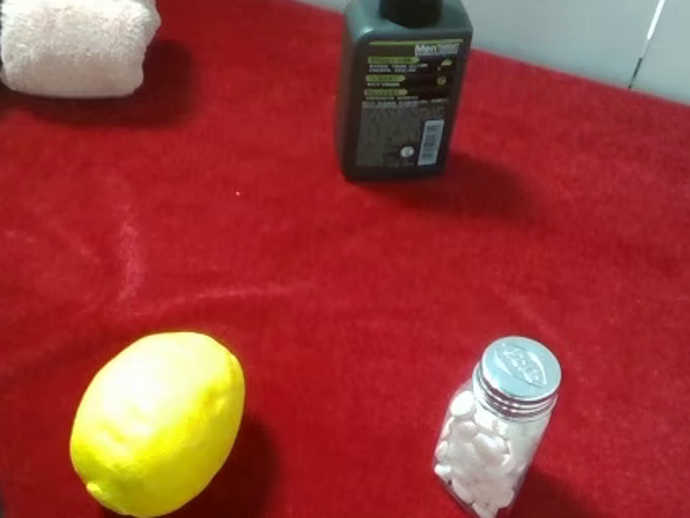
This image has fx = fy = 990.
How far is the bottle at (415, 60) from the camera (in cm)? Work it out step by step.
Real span ~ 6.5 cm
Edge pixels: (343, 54), (465, 65)
Apparent span = sqrt((465 - 343)**2 + (65 - 54)**2) = 122 px
Distance = focal length * real span / apparent span = 990 * 6.5 / 122 = 52.7 cm
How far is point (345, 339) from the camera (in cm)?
48.7
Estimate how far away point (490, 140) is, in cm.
60.8
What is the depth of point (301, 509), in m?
0.421
